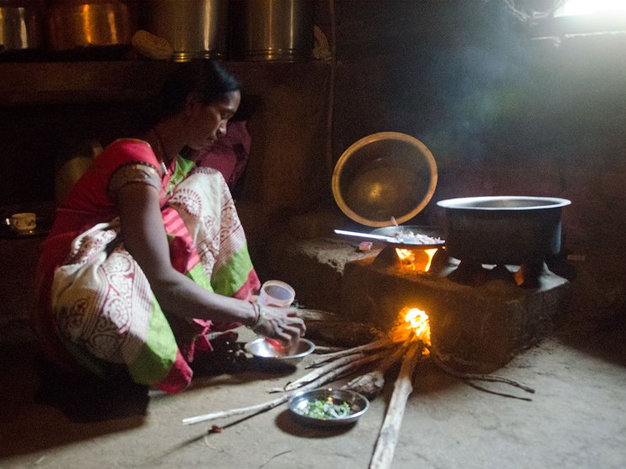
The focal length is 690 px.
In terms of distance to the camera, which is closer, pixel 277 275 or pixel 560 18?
pixel 560 18

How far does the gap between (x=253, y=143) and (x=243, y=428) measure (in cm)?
239

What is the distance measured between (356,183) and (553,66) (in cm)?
125

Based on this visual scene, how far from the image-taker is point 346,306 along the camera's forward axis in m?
3.49

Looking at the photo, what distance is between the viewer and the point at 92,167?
236 cm

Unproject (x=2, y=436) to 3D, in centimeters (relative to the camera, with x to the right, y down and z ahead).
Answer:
(-104, 68, 229)

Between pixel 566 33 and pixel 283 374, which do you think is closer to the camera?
pixel 283 374

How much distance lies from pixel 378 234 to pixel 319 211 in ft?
2.92

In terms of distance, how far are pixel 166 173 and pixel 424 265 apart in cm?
138

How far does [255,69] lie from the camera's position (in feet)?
13.3

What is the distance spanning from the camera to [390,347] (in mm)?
2965

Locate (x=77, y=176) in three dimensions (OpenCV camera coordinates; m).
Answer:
(-1.33, -0.33, 3.87)

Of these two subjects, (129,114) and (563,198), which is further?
(129,114)

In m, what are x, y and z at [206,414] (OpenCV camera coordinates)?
(-0.37, 0.62, 2.37)

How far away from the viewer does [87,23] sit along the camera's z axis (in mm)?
3687

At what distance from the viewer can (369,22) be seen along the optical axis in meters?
4.34

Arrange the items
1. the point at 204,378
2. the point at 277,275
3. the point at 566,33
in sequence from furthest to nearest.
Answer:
the point at 277,275 → the point at 566,33 → the point at 204,378

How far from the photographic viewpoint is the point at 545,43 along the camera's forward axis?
3571mm

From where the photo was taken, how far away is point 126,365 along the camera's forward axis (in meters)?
2.26

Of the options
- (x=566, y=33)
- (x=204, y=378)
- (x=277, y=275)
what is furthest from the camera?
(x=277, y=275)

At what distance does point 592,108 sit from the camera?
3.46m

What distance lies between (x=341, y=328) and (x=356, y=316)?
30 centimetres

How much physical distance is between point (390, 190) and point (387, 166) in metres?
0.17
